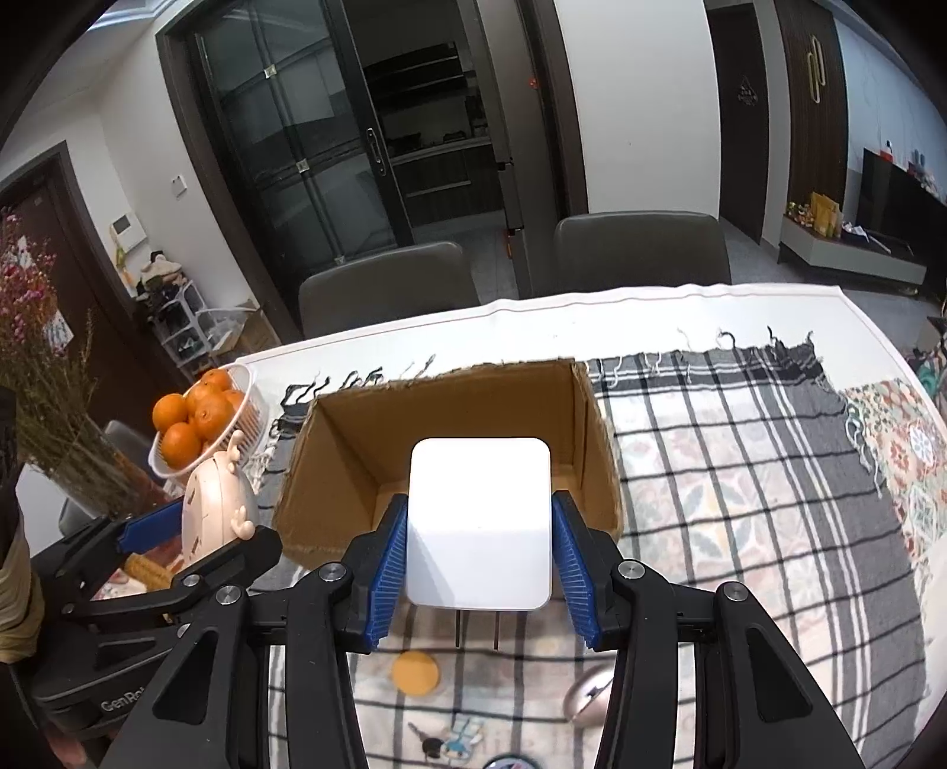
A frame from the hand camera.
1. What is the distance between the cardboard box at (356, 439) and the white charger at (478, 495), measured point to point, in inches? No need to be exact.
10
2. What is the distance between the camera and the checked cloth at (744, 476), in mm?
315
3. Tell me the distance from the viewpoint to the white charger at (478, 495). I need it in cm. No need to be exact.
11
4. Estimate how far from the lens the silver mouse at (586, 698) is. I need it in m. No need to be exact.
0.20
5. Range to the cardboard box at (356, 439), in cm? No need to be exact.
34
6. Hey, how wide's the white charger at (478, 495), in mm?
42
